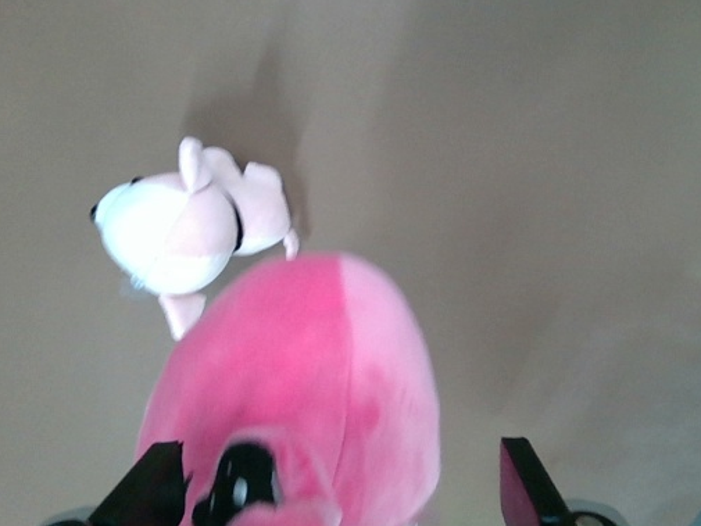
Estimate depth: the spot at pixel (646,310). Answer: 62.1 cm
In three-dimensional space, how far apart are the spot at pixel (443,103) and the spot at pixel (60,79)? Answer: 39.0 cm
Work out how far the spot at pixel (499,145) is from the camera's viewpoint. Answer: 55.7 cm
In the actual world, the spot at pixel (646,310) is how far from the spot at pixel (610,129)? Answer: 22.5 cm
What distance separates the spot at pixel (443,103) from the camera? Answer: 54.3 cm
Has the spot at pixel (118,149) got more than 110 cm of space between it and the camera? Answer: no
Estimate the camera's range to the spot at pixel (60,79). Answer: 55.2 cm
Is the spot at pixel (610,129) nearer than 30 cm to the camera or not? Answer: no
